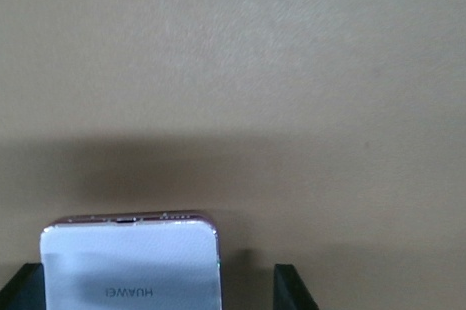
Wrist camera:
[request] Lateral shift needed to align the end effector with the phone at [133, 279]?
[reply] 1.0 centimeters left or so.
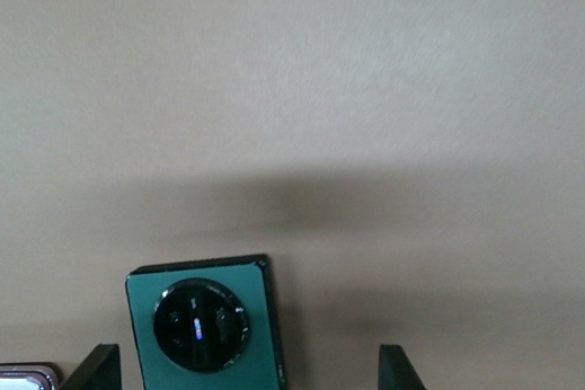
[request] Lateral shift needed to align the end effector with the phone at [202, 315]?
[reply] 2.5 centimeters left or so.
